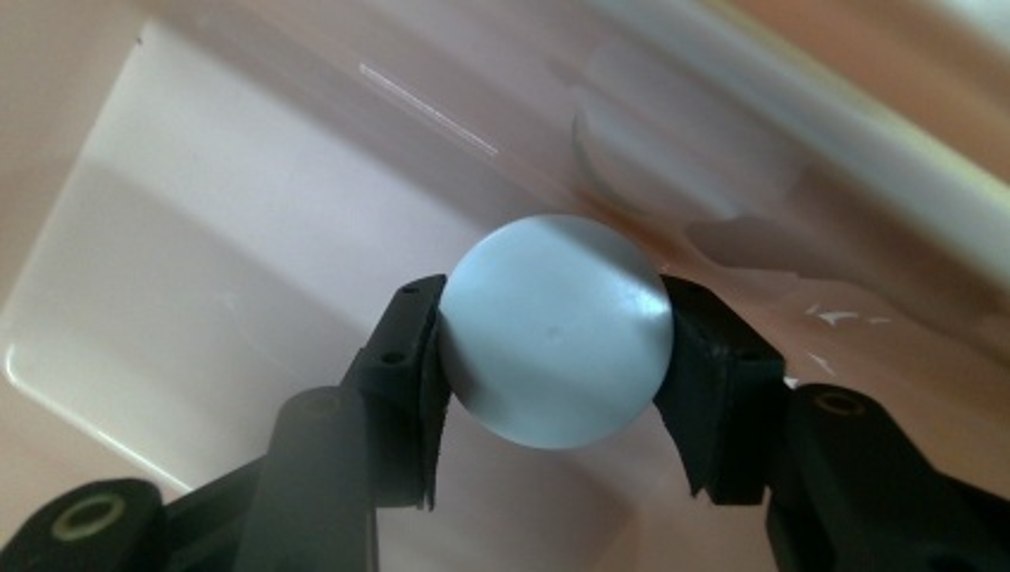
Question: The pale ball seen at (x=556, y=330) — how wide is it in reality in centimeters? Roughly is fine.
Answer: 4 centimetres

